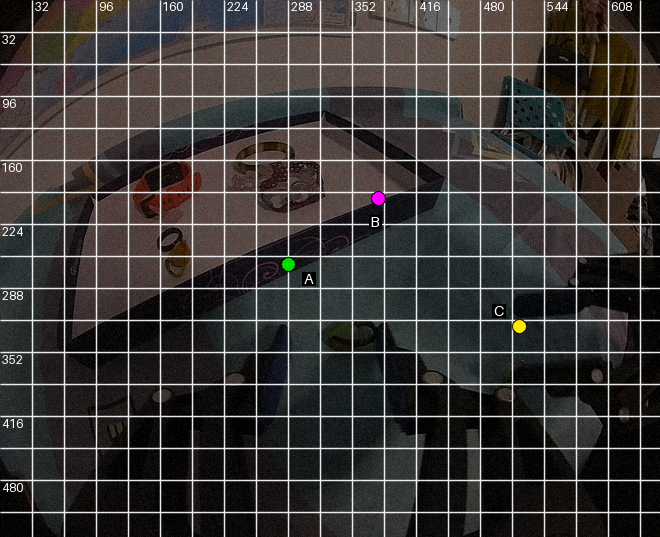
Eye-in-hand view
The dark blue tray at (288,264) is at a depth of 14.7 centimetres.
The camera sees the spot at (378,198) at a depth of 20.8 centimetres.
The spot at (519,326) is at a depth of 13.4 centimetres.
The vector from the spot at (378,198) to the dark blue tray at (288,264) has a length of 10.5 centimetres.
